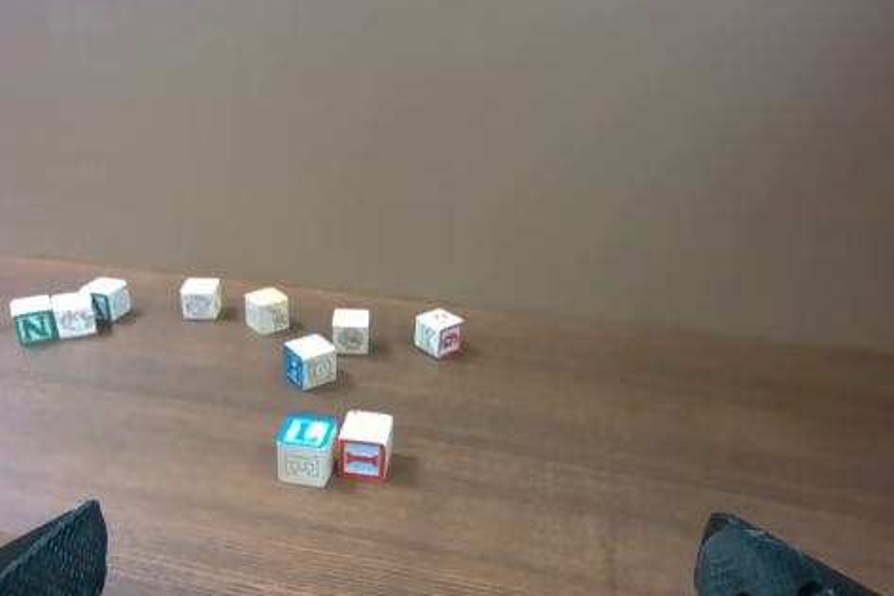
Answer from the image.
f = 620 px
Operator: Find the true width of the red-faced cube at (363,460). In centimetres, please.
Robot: 3.1 centimetres.
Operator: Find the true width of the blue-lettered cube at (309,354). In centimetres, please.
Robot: 3.9 centimetres.
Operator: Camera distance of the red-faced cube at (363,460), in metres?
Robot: 0.381 metres.
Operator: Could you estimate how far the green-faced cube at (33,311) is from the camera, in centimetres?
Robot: 51.0 centimetres.
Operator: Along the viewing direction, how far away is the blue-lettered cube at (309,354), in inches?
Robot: 18.4 inches.
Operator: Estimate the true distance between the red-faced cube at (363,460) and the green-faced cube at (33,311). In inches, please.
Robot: 12.9 inches.
